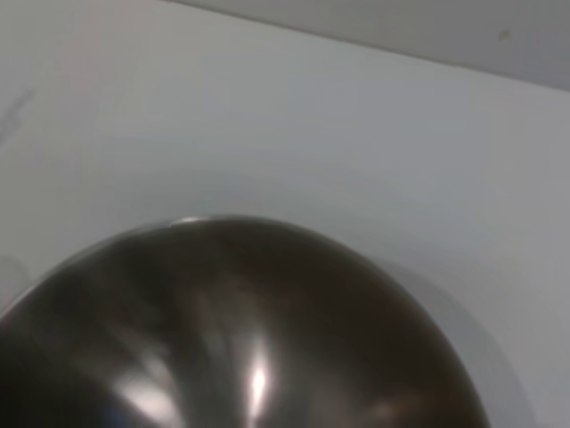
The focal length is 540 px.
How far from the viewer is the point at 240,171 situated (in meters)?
0.355

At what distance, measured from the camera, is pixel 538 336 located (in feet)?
0.939

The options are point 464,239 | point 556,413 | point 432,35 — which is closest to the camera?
point 556,413

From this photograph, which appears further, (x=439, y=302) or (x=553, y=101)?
(x=553, y=101)

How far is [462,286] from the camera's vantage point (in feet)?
0.993

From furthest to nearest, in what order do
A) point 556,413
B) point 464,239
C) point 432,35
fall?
point 432,35, point 464,239, point 556,413

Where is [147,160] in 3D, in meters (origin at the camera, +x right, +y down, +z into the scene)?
(-0.097, -0.037, 0.367)

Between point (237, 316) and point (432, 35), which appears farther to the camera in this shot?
point (432, 35)

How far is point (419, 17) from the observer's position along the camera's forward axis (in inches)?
14.81

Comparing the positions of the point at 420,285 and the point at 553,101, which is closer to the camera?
the point at 420,285

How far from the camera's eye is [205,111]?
0.385 meters

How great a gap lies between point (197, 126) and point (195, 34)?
0.308ft

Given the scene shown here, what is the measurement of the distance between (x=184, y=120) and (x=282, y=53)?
0.092 meters

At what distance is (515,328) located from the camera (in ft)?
0.947

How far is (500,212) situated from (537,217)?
21 millimetres

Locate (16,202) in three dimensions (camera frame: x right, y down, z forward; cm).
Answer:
(-18.1, -0.8, 35.9)

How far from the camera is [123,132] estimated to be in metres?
0.382

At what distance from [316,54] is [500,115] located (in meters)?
0.138

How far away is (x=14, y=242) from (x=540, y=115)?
1.147 ft

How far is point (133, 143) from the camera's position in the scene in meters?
0.376

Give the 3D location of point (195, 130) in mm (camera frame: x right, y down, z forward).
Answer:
(-67, -59, 377)

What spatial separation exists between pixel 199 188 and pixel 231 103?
0.243 feet

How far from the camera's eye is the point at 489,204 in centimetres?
32.8
